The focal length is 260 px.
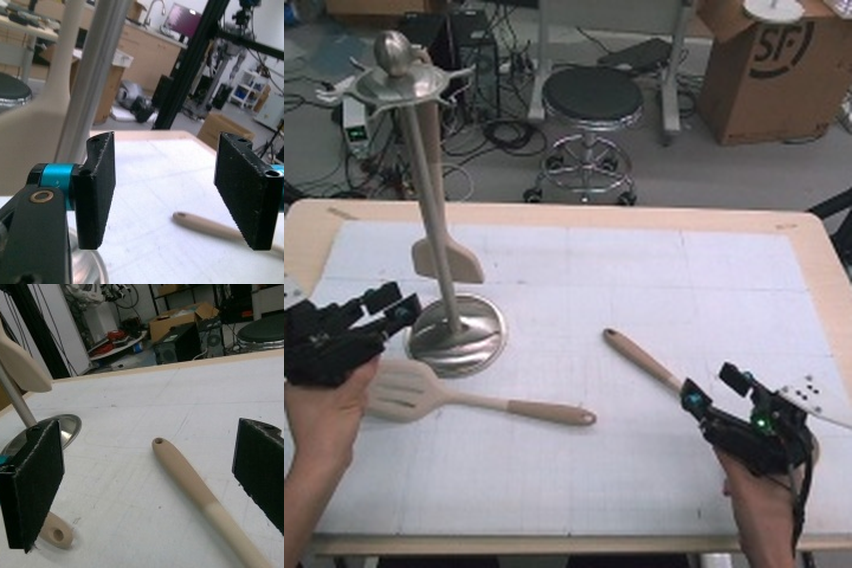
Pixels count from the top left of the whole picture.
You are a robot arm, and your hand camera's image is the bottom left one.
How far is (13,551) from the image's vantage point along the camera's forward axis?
0.237 metres

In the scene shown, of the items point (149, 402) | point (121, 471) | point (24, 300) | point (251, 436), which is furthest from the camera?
point (24, 300)

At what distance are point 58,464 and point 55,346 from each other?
1562mm

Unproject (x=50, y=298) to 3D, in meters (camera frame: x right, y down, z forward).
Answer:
(-0.866, -1.199, 2.347)

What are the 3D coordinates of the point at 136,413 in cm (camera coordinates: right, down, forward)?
(-0.9, -1.9, 39.3)

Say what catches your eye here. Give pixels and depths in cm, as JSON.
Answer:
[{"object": "wooden handle", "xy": [202, 497], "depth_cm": 20.6}]

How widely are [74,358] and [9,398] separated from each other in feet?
7.929

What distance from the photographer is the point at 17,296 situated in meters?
1.315

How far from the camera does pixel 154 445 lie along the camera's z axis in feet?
0.944

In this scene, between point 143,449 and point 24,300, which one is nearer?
point 143,449

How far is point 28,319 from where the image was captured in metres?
1.375

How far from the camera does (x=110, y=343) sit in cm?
324.9

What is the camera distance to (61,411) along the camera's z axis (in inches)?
19.41

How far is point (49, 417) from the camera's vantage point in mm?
489

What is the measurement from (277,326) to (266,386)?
95.2 centimetres

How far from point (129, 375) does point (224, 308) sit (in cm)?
261.6

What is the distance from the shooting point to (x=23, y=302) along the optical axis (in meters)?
1.331

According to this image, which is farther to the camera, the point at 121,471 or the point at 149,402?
the point at 149,402
